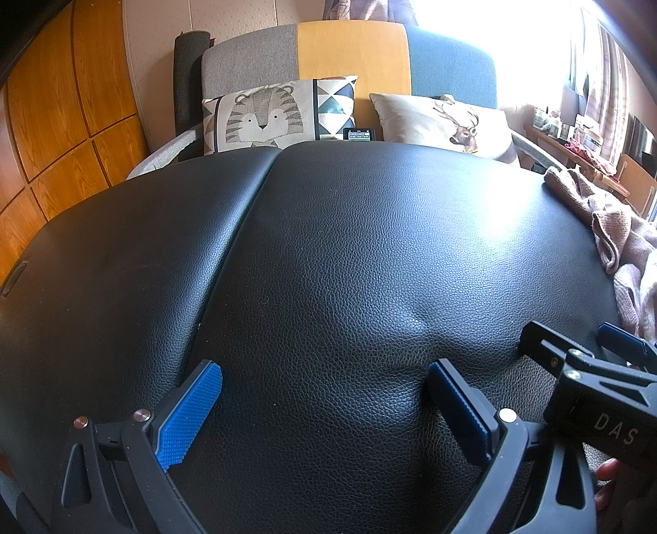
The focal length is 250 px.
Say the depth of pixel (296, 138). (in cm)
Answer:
64.2 cm
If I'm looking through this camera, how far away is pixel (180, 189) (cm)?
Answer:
29.1 cm
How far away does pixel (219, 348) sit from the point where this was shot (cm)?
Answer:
14.0 cm
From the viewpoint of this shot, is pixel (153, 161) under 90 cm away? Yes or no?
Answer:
yes
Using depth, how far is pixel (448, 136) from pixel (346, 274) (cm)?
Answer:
68.1 cm
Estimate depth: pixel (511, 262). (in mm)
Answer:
167 mm
